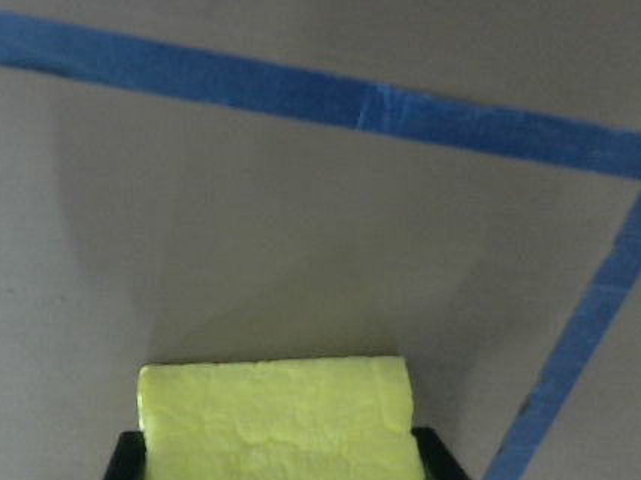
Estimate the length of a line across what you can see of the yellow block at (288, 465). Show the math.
Physical span: about 4.8 cm
Endpoints: (147, 465), (420, 465)
Apparent span = 420 - 147 = 273 px
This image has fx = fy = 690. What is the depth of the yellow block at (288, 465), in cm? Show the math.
Distance = focal length * physical span / apparent span = 690 * 4.8 / 273 = 12.1 cm
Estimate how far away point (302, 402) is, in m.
0.129
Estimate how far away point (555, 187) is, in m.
0.139
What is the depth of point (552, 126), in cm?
13.2
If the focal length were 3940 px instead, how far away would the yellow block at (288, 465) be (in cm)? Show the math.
Distance = focal length * physical span / apparent span = 3940 * 4.8 / 273 = 69.3 cm
